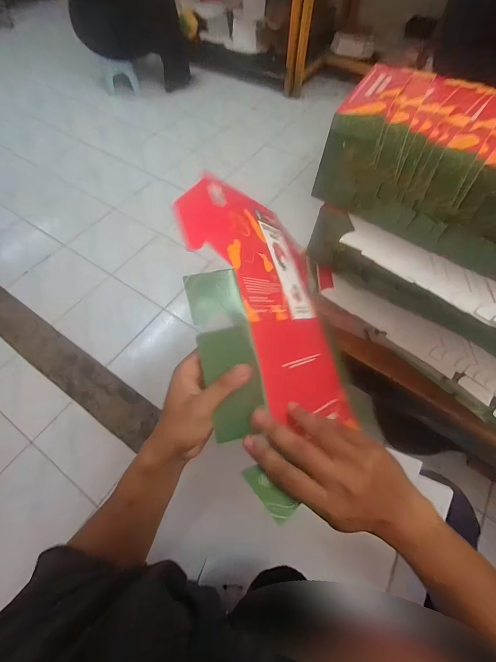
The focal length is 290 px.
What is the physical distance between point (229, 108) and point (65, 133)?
106.9cm

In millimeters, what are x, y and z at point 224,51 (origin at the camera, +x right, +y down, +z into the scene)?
(-165, -2006, 2076)

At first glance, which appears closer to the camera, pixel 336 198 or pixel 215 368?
pixel 215 368

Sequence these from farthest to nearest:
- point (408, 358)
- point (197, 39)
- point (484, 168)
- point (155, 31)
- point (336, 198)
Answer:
1. point (197, 39)
2. point (155, 31)
3. point (408, 358)
4. point (336, 198)
5. point (484, 168)

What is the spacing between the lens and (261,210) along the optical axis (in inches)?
16.20

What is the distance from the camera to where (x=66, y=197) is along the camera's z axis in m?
1.572

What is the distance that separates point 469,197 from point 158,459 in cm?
41.4

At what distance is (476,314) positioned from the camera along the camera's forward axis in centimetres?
33.6

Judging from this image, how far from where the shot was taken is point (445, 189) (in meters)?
0.313

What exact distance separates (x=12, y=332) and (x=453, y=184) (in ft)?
4.397

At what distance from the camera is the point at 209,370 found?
28.8 cm

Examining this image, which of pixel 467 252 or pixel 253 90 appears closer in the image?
pixel 467 252

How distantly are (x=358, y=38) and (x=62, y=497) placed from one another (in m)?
2.918

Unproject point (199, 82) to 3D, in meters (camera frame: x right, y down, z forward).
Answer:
(-0.354, -1.802, 2.095)

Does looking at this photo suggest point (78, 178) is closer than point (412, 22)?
Yes

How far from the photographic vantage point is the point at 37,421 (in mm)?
909

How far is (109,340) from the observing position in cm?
111.8

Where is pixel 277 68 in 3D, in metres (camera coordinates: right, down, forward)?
(0.205, -1.846, 2.034)

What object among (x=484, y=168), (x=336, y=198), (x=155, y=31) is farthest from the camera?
(x=155, y=31)

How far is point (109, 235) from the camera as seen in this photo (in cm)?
136.3

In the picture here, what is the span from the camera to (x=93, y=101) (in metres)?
1.913

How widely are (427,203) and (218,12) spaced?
262.6cm

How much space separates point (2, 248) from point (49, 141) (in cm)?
87.2
